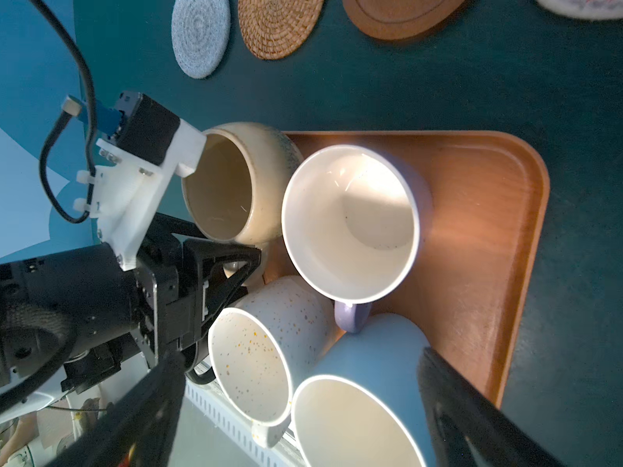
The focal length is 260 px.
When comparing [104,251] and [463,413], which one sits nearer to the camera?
[463,413]

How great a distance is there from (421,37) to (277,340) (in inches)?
9.10

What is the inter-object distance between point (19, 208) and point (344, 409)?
0.702m

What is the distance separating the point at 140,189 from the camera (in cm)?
14.7

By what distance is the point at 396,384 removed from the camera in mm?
158

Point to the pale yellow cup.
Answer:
[243, 182]

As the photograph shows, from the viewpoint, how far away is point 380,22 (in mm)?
197

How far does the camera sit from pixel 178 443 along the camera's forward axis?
0.502m

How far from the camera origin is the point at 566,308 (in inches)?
7.24

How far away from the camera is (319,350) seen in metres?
0.220

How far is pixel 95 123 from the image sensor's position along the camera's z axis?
12.6 cm

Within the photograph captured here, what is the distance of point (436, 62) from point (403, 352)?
0.637ft

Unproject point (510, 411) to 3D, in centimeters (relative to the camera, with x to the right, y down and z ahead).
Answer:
(14.6, 12.2, 21.2)

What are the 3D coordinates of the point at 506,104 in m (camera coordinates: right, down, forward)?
(0.129, -0.080, 0.177)

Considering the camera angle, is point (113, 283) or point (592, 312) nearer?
point (113, 283)

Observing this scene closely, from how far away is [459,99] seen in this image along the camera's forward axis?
0.622ft

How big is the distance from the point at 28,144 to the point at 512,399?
79.2 cm

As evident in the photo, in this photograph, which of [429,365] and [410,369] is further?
[410,369]
